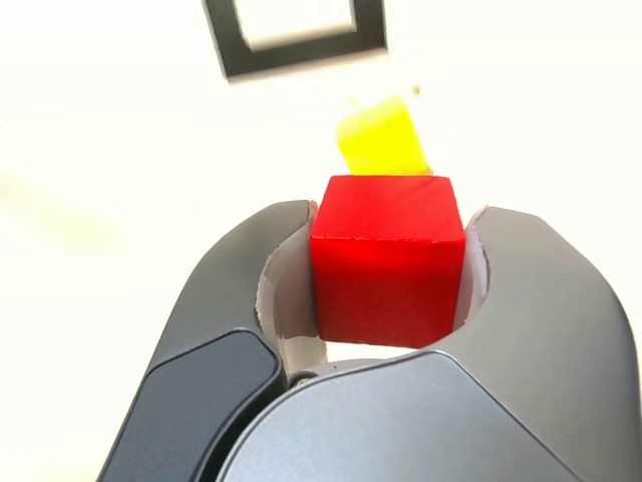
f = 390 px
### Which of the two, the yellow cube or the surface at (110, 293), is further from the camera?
surface at (110, 293)

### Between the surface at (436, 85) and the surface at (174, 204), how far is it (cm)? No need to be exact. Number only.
19

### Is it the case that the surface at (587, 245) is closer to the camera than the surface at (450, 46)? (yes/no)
no

